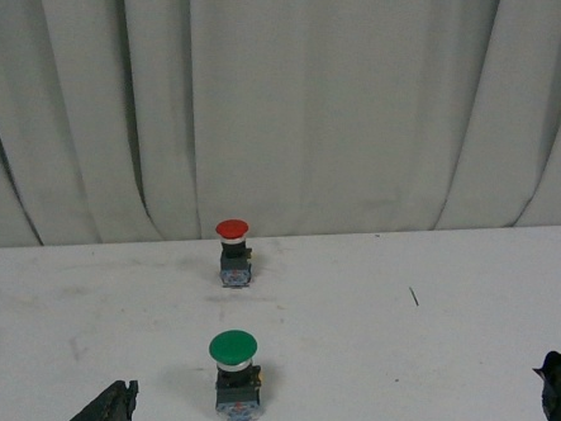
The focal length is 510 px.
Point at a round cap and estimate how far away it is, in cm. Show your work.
Position in the image: (233, 346)
Edge pixels: (209, 347), (256, 347)
Span in the image = 256 - 209 = 47 px
Physical span: about 3.7 cm
Depth = focal length * physical span / span in the image = 510 * 3.7 / 47 = 40.1 cm
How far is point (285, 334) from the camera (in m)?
0.53
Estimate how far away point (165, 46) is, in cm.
54.9
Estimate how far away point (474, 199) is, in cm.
68.4
